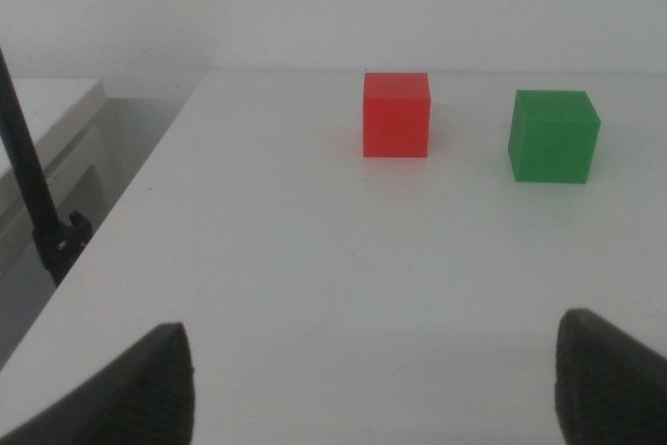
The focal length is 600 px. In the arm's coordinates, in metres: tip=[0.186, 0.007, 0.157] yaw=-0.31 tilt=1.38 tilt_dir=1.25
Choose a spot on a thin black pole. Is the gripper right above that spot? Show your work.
Thin black pole: at (9, 141)
Going straight down, the gripper lands: below the picture
Offset right in the picture ~ -0.250 m
Offset up in the picture ~ 0.308 m
Picture right, in the arm's axes = (cos(yaw), sin(yaw)) = (cos(-0.31), sin(-0.31)) = (0.952, -0.305)
Picture up, in the arm's axes = (-sin(yaw), cos(yaw)) = (0.305, 0.952)
Move = offset right * picture right + offset up * picture up = -0.250 * (0.952, -0.305) + 0.308 * (0.305, 0.952) = (-0.144, 0.369) m
Goal = tip + move = (0.186, 0.007) + (-0.144, 0.369) = (0.042, 0.376) m
Length of the move = sqrt((-0.144)**2 + 0.369**2) = 0.396 m
Lined up (within 0.02 m)? 0.396 >= 0.02, so no
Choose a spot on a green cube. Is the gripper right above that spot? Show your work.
Green cube: at (555, 135)
Going straight down, the gripper lands: below the picture
Offset right in the picture ~ 0.133 m
Offset up in the picture ~ 0.288 m
Picture right, in the arm's axes = (cos(yaw), sin(yaw)) = (cos(-0.31), sin(-0.31)) = (0.952, -0.305)
Picture up, in the arm's axes = (-sin(yaw), cos(yaw)) = (0.305, 0.952)
Move = offset right * picture right + offset up * picture up = 0.133 * (0.952, -0.305) + 0.288 * (0.305, 0.952) = (0.214, 0.234) m
Goal = tip + move = (0.186, 0.007) + (0.214, 0.234) = (0.400, 0.241) m
Length of the move = sqrt(0.214**2 + 0.234**2) = 0.317 m
Lined up (within 0.02 m)? 0.317 >= 0.02, so no
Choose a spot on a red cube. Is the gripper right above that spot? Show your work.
Red cube: at (397, 114)
Going straight down, the gripper lands: below the picture
Offset right in the picture ~ 0.027 m
Offset up in the picture ~ 0.334 m
Picture right, in the arm's axes = (cos(yaw), sin(yaw)) = (cos(-0.31), sin(-0.31)) = (0.952, -0.305)
Picture up, in the arm's axes = (-sin(yaw), cos(yaw)) = (0.305, 0.952)
Move = offset right * picture right + offset up * picture up = 0.027 * (0.952, -0.305) + 0.334 * (0.305, 0.952) = (0.128, 0.310) m
Goal = tip + move = (0.186, 0.007) + (0.128, 0.310) = (0.314, 0.317) m
Length of the move = sqrt(0.128**2 + 0.310**2) = 0.335 m
Lined up (within 0.02 m)? 0.335 >= 0.02, so no
